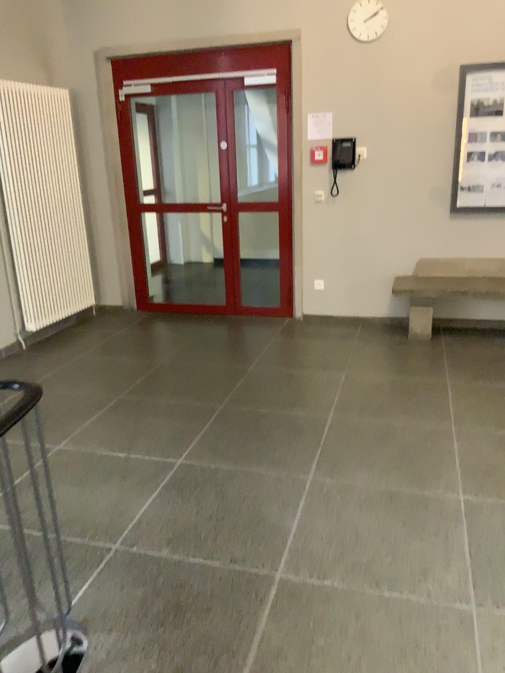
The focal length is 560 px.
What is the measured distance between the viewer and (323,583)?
2051 millimetres

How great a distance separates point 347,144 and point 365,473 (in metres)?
3.00

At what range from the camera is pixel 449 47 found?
170 inches

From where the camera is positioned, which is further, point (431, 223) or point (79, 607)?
point (431, 223)

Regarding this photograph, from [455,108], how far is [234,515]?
363 centimetres

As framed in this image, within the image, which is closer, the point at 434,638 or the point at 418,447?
the point at 434,638

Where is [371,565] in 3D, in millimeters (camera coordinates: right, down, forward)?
(454, 898, 2135)

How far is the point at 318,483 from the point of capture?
8.79 ft

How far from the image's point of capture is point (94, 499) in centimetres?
260

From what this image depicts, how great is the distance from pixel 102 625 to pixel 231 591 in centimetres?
45

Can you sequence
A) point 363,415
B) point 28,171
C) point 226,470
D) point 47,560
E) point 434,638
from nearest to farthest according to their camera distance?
point 434,638, point 47,560, point 226,470, point 363,415, point 28,171

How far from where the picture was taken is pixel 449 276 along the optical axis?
4715 mm

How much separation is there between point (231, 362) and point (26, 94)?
2.73 meters

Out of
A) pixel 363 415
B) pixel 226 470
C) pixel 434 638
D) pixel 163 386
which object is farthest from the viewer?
pixel 163 386

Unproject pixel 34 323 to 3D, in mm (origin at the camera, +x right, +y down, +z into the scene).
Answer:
(-1863, -49, 4816)

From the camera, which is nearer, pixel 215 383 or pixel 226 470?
pixel 226 470

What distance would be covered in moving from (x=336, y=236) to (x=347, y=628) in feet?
11.9

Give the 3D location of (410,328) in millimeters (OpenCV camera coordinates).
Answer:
(1294, -4, 4574)

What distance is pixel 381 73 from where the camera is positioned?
452 centimetres

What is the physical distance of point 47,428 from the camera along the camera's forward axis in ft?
10.8

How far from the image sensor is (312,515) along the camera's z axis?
2445mm

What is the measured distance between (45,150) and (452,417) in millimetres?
3934

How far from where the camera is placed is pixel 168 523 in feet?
7.96
